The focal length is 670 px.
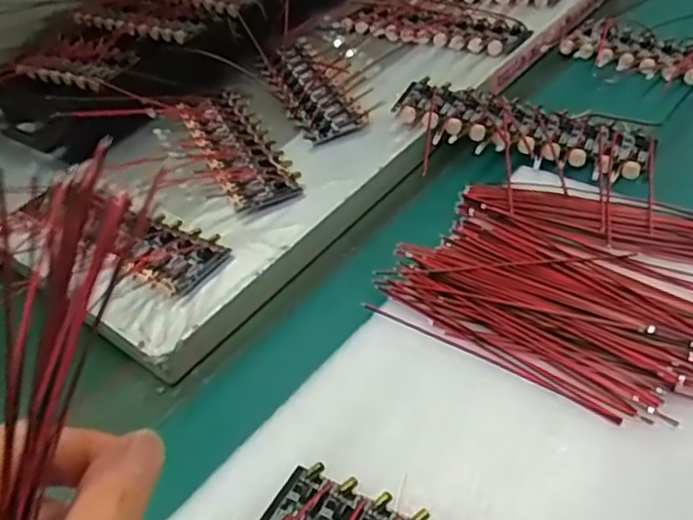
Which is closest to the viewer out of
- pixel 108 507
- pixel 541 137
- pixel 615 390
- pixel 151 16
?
pixel 108 507

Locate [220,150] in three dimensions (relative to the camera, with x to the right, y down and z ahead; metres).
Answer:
(-0.085, -0.074, 0.456)

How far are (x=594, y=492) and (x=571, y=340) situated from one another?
0.072 metres

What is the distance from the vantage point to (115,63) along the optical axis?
0.524m

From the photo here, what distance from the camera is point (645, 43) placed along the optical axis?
0.514 m

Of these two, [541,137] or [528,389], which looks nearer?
[528,389]

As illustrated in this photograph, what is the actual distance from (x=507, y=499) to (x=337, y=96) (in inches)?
12.42

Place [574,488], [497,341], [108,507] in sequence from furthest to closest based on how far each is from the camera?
[497,341], [574,488], [108,507]

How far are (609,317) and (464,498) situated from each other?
0.109 m

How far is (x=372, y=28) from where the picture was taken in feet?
1.853

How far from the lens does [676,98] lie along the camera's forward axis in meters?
0.460

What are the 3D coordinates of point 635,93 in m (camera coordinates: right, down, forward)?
(0.202, -0.116, 0.473)

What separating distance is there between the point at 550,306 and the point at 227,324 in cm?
16.3

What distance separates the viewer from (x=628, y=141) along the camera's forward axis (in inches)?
16.64

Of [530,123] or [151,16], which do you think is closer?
[530,123]

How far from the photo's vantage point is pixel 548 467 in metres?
0.267

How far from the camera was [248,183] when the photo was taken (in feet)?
1.392

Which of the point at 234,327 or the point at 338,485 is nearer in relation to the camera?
the point at 338,485

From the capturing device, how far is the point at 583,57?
0.508m

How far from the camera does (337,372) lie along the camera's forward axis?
0.323 meters

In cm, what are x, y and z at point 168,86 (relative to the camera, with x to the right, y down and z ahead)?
(-13.2, -12.9, 50.0)

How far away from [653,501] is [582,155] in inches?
8.85

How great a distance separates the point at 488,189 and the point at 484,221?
0.026 meters
